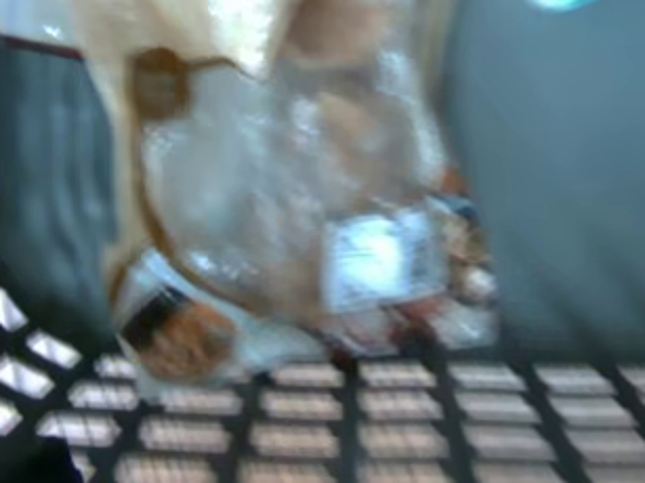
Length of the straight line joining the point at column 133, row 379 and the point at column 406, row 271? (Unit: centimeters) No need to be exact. 12 centimeters
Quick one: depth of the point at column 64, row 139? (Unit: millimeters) 292 millimeters
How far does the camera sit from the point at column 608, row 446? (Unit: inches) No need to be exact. 10 inches
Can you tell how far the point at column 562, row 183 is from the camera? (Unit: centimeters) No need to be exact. 28 centimeters
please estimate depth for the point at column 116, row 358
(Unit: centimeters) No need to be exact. 30 centimeters
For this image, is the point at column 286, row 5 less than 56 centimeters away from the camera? yes
